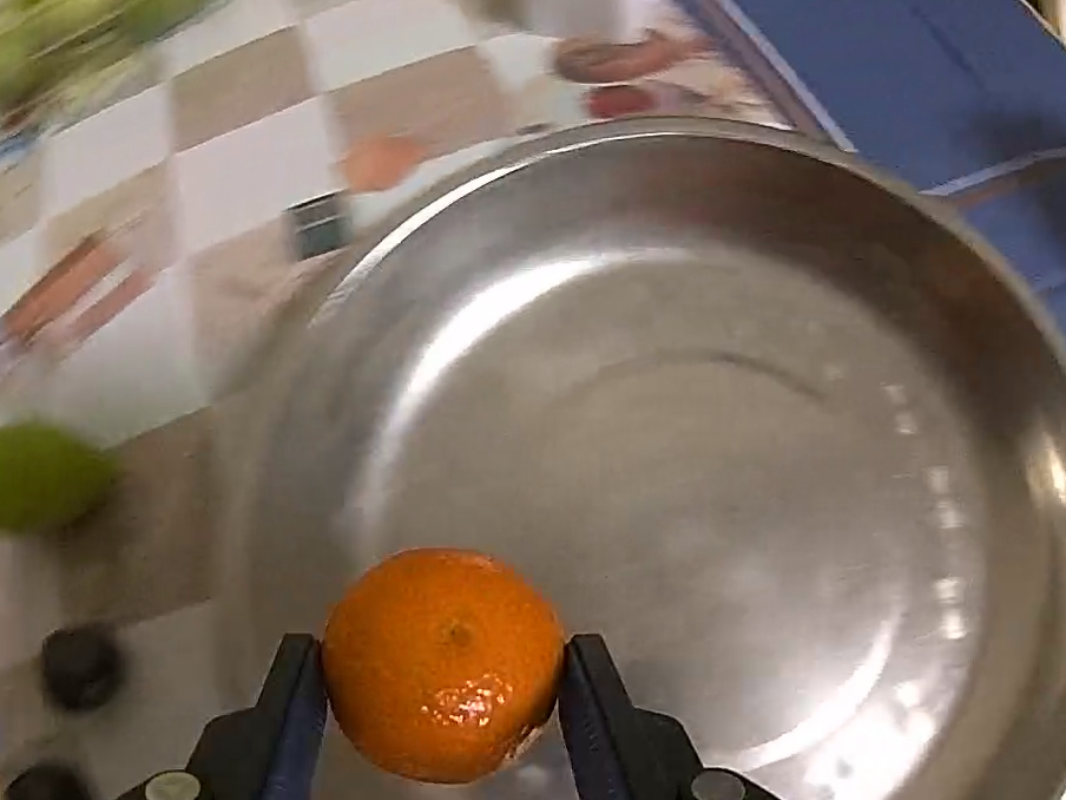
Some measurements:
Which edge of the photo, left or right, is the steel bowl at 756,411 farther from?
A) right
B) left
B

Viewed upside down, would the orange at 441,656 look lower in the photo than the white block at 599,1?
A) yes
B) no
B

Starting a slow downward pan at the top of the picture, which would a viewer see before the other: the orange at 441,656 or the white block at 599,1?
A) the orange
B) the white block
B

